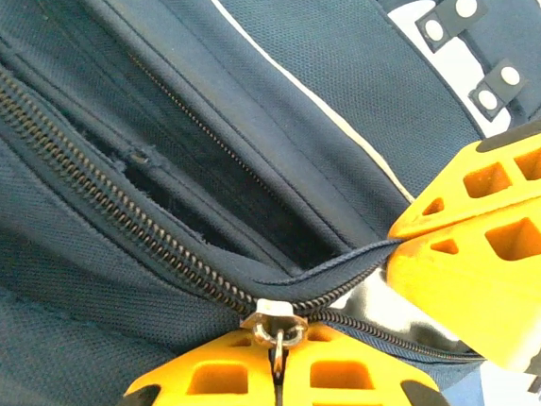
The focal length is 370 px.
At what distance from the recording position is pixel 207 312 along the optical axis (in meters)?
0.09

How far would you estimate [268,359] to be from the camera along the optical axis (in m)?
0.07

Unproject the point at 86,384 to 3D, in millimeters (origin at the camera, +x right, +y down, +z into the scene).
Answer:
(-46, 45, 91)

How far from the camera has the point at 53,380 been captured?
0.09 meters

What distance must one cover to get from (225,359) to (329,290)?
0.03 meters

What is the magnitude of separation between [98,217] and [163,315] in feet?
0.09

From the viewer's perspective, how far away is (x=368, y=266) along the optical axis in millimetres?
93

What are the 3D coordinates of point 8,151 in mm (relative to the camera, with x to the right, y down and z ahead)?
(-62, -12, 87)

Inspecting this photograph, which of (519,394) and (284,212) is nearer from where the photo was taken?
(284,212)

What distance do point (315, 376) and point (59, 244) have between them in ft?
0.23

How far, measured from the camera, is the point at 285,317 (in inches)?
2.98

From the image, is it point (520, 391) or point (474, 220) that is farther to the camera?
point (520, 391)

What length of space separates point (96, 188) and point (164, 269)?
25 millimetres

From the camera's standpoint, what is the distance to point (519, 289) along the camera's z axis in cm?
7.3

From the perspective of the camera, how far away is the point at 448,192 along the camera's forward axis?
95mm

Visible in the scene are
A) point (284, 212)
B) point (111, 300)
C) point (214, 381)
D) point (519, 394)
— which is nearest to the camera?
point (214, 381)

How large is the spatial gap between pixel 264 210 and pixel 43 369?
0.245 ft

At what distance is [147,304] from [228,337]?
0.02 meters

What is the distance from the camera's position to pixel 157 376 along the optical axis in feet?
0.22

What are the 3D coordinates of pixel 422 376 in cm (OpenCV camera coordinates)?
(2.7, 3.1, 6.4)

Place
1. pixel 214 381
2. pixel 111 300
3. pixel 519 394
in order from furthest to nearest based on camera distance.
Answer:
1. pixel 519 394
2. pixel 111 300
3. pixel 214 381

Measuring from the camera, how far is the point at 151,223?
8.7cm

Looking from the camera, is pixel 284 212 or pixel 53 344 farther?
pixel 284 212
